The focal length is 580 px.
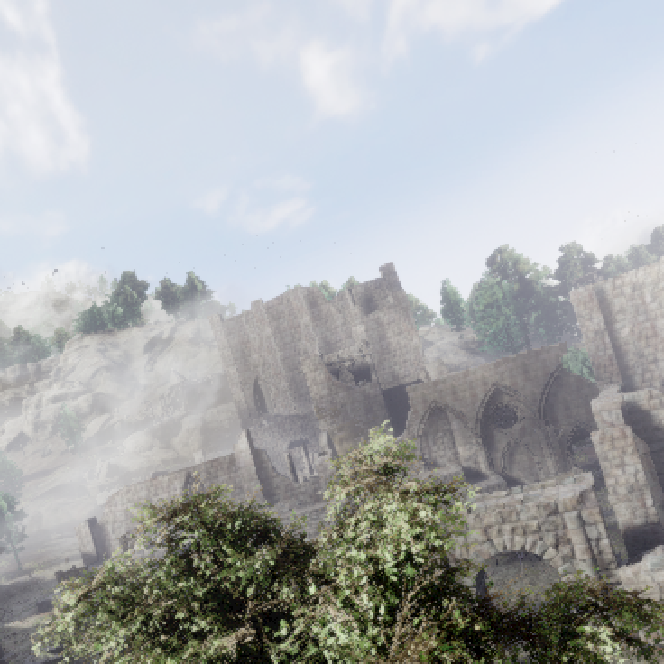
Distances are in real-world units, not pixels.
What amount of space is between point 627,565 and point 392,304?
4417 centimetres

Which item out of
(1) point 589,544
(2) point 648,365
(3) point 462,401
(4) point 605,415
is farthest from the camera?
(3) point 462,401

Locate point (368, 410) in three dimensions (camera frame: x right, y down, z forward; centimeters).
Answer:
(307, 715, 5058)

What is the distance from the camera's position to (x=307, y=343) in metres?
61.2

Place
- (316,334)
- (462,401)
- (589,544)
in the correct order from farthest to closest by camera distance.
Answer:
(316,334), (462,401), (589,544)

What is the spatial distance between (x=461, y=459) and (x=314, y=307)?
27.3 m

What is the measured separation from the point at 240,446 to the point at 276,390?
2060 cm

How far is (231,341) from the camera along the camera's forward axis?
62554 millimetres

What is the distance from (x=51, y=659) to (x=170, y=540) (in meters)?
23.9

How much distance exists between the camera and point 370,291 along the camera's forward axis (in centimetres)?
7098

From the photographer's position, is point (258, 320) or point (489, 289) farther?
point (489, 289)

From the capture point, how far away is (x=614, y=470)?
873 inches

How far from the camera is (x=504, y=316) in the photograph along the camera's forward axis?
7512 cm

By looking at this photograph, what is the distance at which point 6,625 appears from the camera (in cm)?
3394

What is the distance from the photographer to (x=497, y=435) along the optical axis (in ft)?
127

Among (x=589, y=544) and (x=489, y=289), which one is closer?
(x=589, y=544)

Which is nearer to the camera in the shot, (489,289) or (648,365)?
(648,365)

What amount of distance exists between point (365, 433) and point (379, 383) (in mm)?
6497

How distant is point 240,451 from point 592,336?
24.0 m

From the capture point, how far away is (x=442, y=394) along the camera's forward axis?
39610 millimetres

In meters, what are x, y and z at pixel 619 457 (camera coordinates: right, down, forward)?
(10.56, 4.82, 22.12)

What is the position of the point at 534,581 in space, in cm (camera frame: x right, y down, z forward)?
(885, 1108, 2502)

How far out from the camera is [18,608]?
3727cm
